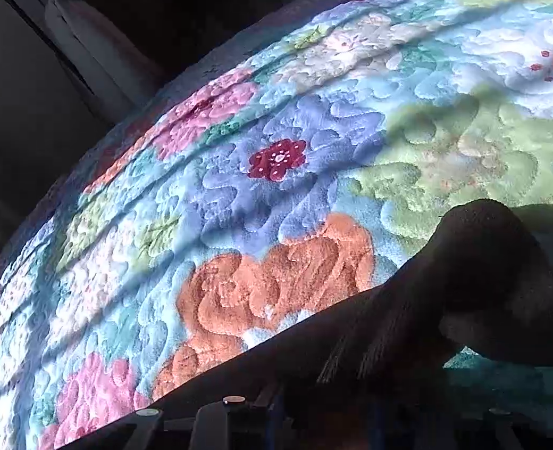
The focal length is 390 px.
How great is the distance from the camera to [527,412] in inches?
4.00

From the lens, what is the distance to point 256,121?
1.134 ft

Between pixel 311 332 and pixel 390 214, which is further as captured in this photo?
pixel 390 214

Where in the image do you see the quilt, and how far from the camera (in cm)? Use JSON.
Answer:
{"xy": [271, 150], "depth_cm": 29.7}

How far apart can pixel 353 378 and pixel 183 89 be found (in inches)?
21.73

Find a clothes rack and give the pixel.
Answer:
(28, 11)

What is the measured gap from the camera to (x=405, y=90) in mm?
260

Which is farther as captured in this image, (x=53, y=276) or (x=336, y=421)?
(x=53, y=276)

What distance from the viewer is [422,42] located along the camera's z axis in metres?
0.299

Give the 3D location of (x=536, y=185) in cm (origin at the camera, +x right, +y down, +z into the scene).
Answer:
(12.0, -2.4, 15.7)

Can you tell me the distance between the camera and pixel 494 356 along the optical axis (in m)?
0.112

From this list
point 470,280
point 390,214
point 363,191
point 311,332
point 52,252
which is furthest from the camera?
point 52,252

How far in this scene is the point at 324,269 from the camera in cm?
19.3

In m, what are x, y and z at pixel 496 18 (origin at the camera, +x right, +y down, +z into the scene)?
(0.178, -0.188, 0.271)

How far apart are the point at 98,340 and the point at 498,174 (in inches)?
11.55

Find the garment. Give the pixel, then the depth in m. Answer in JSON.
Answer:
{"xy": [479, 283], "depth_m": 0.113}

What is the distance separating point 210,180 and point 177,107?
0.247 meters

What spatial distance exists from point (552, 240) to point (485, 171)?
55 mm

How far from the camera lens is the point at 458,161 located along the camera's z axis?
0.630 ft

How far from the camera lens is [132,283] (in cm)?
29.3
